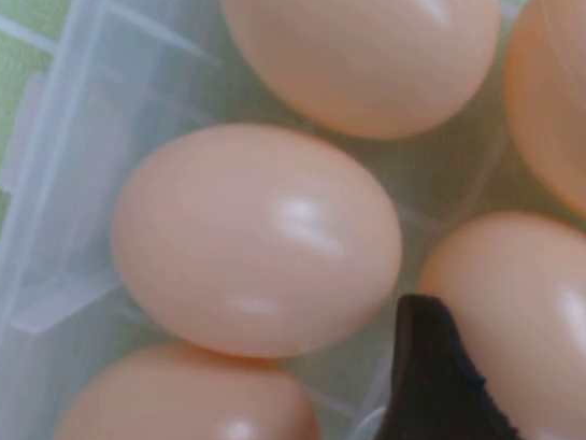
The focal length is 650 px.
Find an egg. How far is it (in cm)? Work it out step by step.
Pixel: (372, 37)
Endpoints: (237, 41), (496, 41)
Size in pixels = 496 − 237 = 259 px
Real size ≈ 4.6 cm
Depth = focal length × real size ÷ size in pixels = 650 × 4.6 ÷ 259 = 11.5 cm
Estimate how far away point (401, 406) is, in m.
0.08
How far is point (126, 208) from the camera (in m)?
0.12
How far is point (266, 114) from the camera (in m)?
0.15
